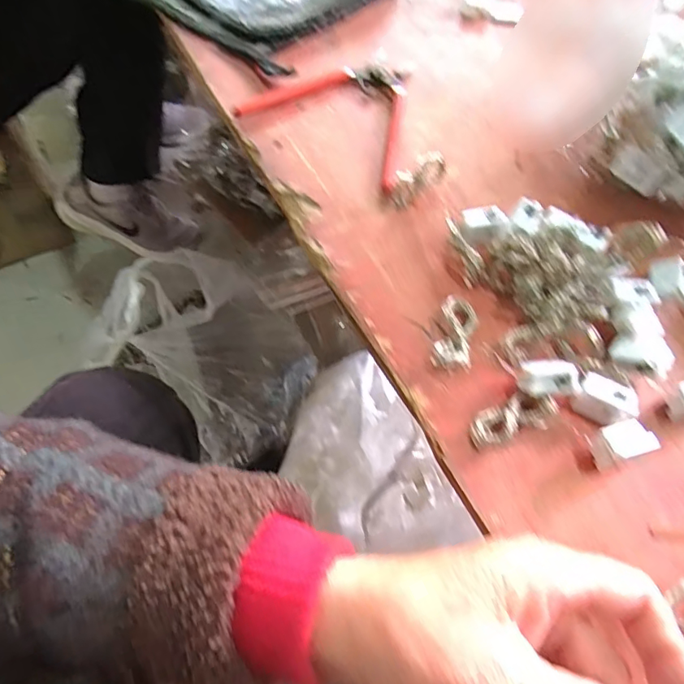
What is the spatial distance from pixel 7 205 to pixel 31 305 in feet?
0.620

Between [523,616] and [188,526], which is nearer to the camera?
[523,616]

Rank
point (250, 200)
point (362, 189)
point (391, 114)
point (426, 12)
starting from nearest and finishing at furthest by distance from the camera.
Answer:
point (362, 189), point (391, 114), point (426, 12), point (250, 200)

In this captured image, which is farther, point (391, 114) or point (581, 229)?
point (391, 114)

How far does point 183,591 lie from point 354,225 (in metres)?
0.236

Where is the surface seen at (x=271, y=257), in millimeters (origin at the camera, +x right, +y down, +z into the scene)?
(-93, -111, 656)

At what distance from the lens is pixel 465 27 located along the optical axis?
46.7cm

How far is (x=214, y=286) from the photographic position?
66.8 centimetres

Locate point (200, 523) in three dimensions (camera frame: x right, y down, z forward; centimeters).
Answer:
(-5.6, 7.2, 19.6)

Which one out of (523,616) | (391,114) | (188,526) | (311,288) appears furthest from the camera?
(311,288)

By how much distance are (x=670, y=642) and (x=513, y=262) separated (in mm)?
198

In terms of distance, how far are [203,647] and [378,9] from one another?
51.5 centimetres

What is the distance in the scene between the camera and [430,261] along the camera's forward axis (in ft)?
1.051

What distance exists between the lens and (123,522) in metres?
0.206

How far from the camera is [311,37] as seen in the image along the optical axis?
0.435 m

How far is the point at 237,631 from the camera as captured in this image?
0.187 m

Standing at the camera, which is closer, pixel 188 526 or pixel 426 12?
pixel 188 526

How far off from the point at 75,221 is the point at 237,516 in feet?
3.043

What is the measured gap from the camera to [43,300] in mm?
964

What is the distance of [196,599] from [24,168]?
938 mm

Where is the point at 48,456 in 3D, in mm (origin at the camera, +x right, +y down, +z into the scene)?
(-134, 52, 226)

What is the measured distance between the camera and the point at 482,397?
271mm

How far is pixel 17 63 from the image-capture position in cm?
72.2
